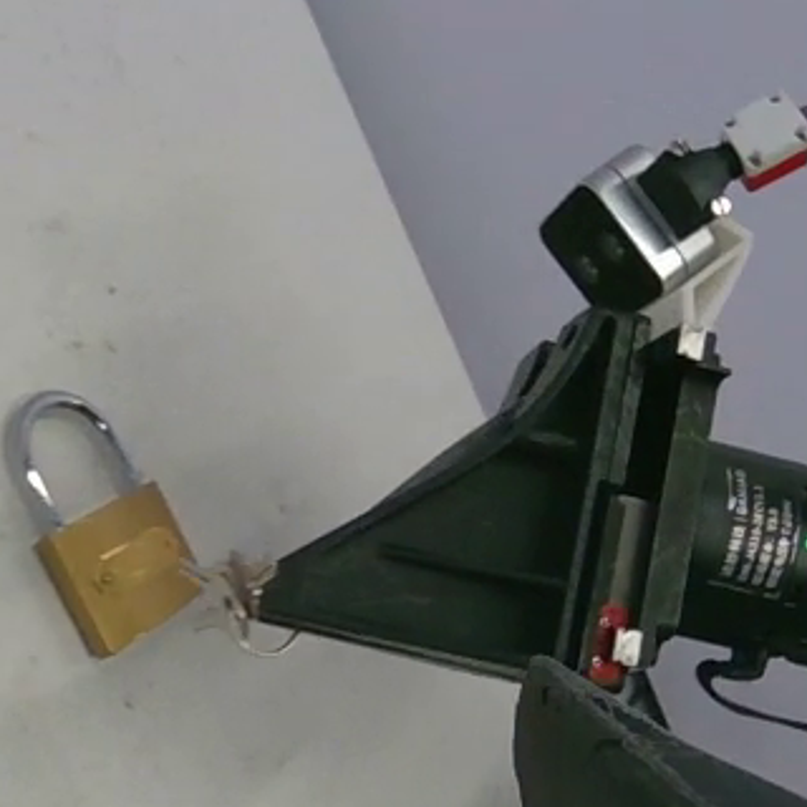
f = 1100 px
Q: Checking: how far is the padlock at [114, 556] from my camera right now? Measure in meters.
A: The padlock at [114, 556] has a depth from the camera of 0.417m.
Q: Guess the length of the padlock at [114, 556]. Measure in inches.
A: The span of the padlock at [114, 556] along its longest direction is 4.0in.
